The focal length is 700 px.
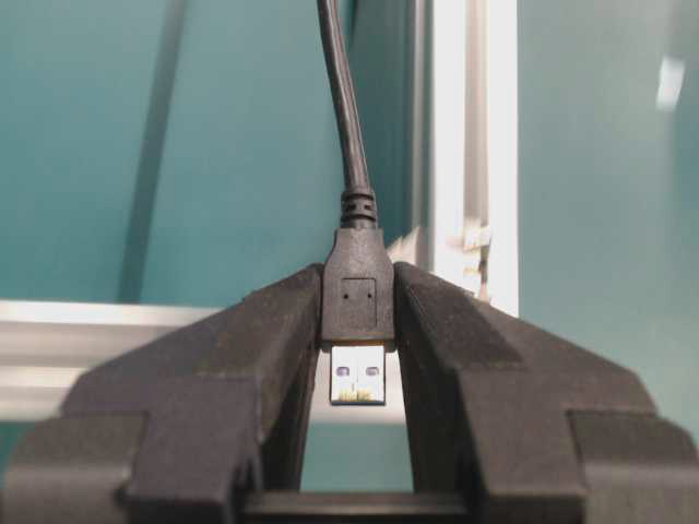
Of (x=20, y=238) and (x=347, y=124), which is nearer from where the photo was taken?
(x=347, y=124)

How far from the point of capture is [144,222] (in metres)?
0.226

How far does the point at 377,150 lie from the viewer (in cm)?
24.5

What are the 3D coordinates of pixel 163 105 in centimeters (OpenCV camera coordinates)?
(-5.8, -5.1, 23.2)

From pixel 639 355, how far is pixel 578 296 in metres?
0.163

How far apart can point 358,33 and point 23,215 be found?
131 millimetres

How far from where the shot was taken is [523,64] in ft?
0.859

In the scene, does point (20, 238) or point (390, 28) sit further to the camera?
point (390, 28)

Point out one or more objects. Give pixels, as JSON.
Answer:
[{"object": "wire", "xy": [359, 295]}]

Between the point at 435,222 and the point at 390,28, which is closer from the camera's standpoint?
the point at 435,222

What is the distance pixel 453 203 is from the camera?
0.220 meters

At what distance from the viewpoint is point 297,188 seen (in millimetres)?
238

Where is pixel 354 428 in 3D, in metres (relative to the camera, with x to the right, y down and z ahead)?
(0.006, 0.057, 0.231)

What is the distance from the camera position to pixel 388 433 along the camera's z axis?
0.233 meters

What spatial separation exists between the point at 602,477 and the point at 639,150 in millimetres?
211

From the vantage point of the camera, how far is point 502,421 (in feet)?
0.241

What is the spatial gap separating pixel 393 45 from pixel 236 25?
0.056 meters

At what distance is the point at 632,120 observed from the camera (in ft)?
0.884
